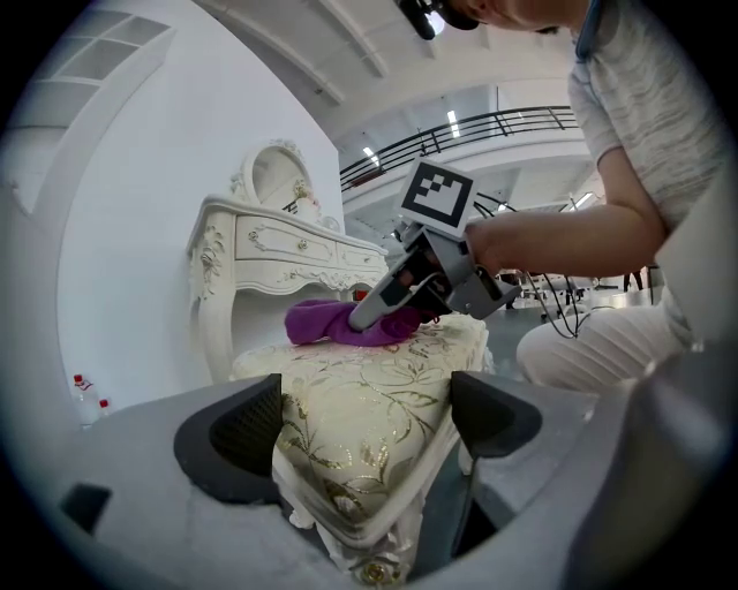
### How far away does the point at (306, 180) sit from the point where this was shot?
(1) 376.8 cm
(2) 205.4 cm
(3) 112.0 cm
3

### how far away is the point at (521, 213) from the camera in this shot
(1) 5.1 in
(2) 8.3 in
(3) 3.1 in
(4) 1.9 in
1

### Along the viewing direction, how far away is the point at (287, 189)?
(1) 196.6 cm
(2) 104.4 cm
2

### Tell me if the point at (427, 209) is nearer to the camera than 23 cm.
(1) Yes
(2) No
1

